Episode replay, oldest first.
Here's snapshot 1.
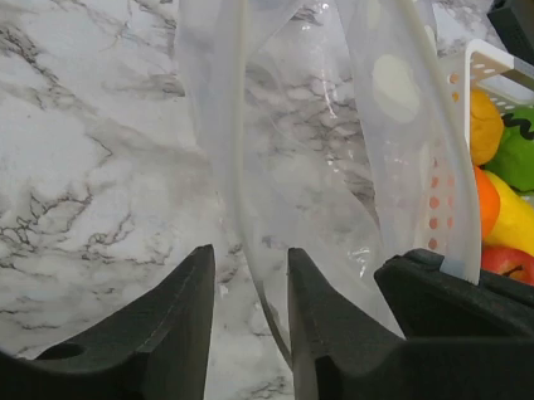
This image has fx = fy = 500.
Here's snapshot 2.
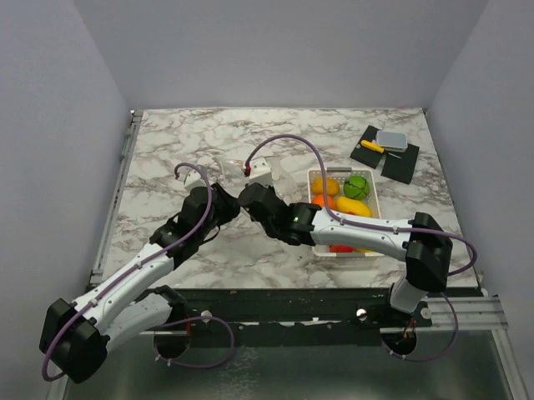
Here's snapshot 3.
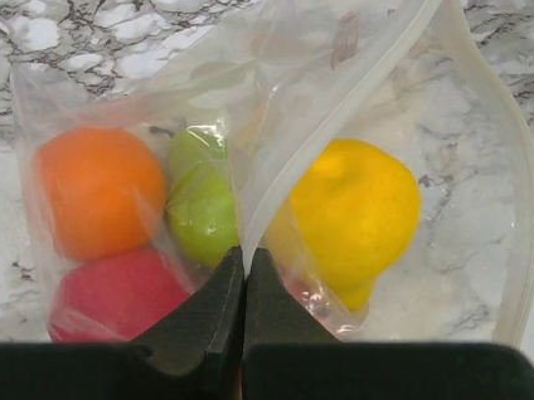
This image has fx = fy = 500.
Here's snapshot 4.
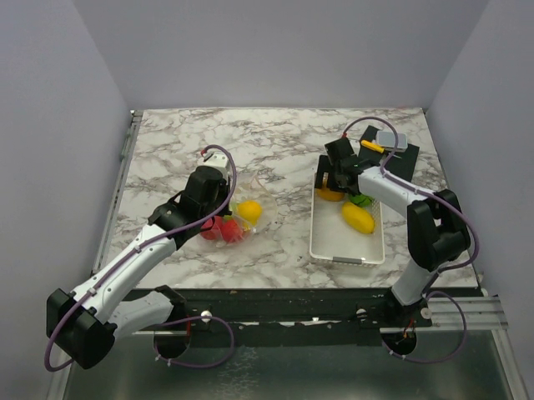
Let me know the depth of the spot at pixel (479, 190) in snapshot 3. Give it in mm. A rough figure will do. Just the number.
334
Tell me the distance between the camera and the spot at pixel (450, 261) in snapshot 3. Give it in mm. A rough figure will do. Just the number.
330
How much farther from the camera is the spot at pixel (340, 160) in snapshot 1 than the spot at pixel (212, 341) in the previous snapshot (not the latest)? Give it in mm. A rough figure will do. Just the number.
299
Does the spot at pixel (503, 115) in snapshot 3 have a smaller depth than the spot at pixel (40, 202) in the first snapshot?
No
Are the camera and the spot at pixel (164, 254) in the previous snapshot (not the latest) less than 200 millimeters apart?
No
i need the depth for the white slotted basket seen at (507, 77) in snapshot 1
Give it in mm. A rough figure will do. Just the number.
391
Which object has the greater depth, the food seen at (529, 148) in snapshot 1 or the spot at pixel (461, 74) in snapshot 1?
food seen at (529, 148) in snapshot 1
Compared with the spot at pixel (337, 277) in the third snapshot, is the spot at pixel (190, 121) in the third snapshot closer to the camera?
No
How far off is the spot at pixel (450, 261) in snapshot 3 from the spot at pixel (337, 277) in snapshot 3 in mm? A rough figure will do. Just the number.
143
